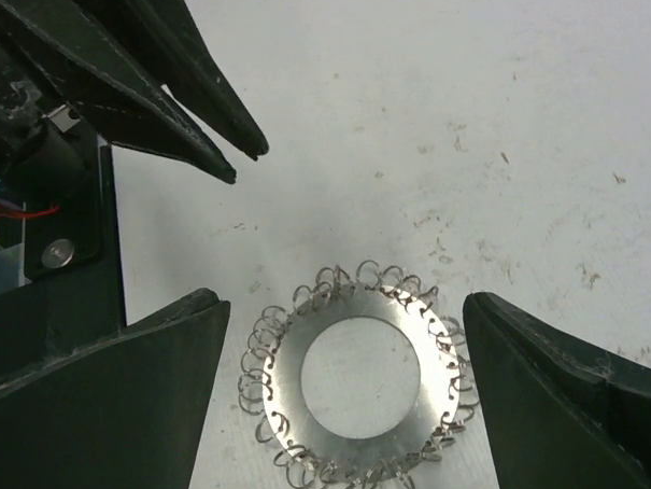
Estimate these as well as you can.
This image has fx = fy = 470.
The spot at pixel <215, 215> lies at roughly 17 inches from the camera.
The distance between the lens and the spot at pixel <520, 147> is 16 inches.
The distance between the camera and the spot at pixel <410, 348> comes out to 13 inches.
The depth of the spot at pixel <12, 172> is 16 inches.
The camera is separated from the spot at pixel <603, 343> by 12 inches.
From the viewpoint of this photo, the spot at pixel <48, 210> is 18 inches away.
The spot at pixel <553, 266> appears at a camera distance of 14 inches.
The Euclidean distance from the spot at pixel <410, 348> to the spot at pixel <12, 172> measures 14 inches.
